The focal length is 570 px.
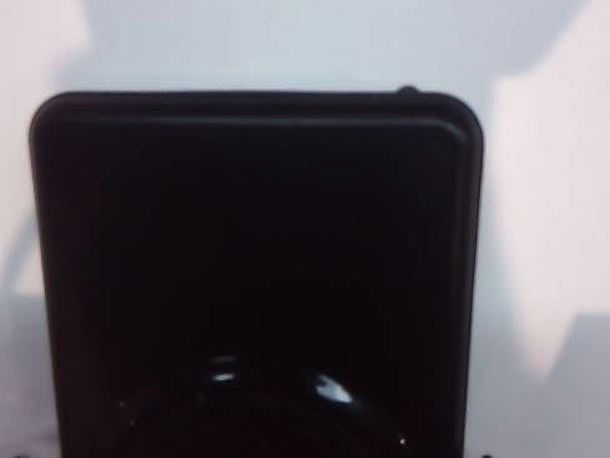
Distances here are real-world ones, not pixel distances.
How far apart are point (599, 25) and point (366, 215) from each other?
5.1 cm

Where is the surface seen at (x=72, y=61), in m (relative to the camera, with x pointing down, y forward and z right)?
(-0.029, 0.100, -0.040)

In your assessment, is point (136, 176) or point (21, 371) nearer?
point (136, 176)

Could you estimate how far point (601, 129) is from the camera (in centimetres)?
9.7

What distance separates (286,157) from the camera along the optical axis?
85mm

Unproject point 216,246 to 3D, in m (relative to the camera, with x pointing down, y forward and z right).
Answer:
(0.003, 0.088, -0.014)

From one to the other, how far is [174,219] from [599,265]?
0.075m

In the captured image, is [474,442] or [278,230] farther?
[474,442]

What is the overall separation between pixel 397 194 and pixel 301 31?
34mm

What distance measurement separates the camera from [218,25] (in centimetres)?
9.8

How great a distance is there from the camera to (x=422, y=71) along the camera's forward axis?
0.319 ft

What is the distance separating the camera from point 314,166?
8.5 centimetres

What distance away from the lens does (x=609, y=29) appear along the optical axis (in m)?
0.094

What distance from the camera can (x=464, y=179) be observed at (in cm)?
8.4

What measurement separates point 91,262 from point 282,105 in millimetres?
39

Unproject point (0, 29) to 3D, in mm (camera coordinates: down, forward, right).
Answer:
(-35, 100, -53)

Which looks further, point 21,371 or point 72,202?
point 21,371

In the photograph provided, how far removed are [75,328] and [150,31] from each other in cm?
5.2

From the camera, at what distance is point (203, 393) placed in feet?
0.298

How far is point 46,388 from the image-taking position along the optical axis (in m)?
0.113
